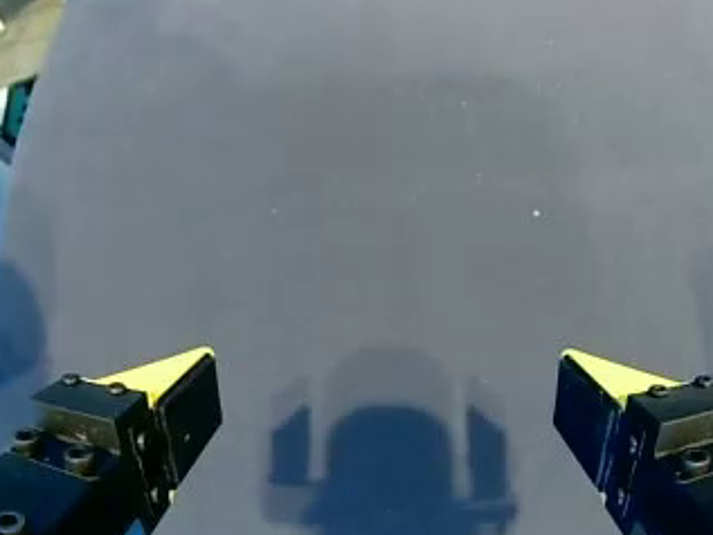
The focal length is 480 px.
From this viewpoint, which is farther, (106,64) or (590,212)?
(106,64)

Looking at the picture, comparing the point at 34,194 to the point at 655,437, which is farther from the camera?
the point at 34,194

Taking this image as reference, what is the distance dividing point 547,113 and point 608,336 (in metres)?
0.153

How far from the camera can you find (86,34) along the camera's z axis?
0.344 metres

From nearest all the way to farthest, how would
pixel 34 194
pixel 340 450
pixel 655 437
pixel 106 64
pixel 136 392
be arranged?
pixel 655 437 → pixel 136 392 → pixel 340 450 → pixel 34 194 → pixel 106 64

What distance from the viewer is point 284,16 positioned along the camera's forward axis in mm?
326

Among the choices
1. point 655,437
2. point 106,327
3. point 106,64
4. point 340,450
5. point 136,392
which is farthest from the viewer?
point 106,64

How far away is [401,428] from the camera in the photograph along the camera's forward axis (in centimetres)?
25.1

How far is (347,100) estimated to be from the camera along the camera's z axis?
0.992ft

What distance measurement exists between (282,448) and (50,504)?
20.9cm

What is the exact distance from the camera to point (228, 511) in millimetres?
246

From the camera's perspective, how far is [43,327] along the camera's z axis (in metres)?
0.280

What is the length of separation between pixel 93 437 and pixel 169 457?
2.2 cm

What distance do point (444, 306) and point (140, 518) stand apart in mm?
212

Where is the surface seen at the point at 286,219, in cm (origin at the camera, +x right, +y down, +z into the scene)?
(-4.2, -2.9, 28.5)

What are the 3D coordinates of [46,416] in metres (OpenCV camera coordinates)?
(-0.058, 0.031, 0.073)

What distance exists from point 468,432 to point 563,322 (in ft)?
0.273

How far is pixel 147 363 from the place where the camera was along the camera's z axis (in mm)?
271

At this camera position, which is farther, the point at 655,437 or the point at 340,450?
the point at 340,450

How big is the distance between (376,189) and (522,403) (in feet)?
0.504

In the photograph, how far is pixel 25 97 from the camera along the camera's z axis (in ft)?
2.744

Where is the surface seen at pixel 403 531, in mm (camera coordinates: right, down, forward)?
(23, 150, 236)

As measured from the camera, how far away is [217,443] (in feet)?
0.838
